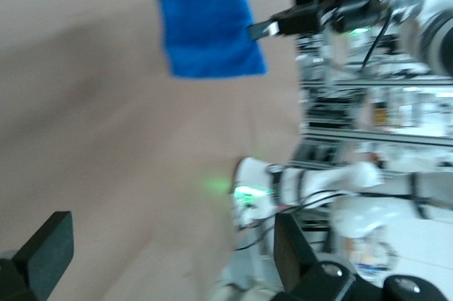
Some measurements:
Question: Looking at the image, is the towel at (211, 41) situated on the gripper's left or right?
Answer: right

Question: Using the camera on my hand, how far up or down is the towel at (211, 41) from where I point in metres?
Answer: up 0.124 m

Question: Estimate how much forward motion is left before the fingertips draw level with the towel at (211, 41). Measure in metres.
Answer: 0.341 m

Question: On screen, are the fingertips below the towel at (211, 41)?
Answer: yes

